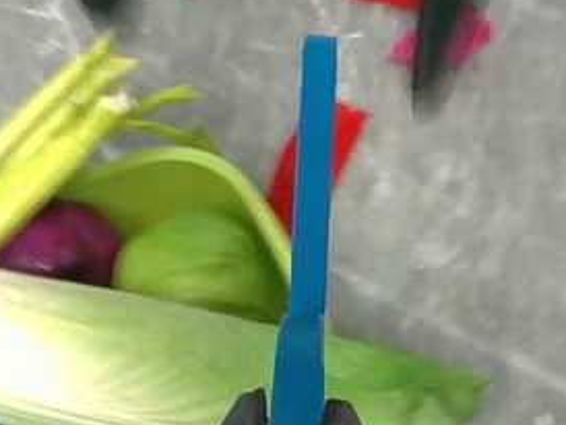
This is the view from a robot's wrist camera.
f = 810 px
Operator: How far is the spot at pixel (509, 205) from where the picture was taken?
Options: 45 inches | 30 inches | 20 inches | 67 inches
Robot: 20 inches
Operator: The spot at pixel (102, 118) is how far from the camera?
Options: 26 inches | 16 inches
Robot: 16 inches
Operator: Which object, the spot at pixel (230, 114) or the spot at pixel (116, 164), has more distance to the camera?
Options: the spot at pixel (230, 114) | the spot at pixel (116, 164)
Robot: the spot at pixel (230, 114)
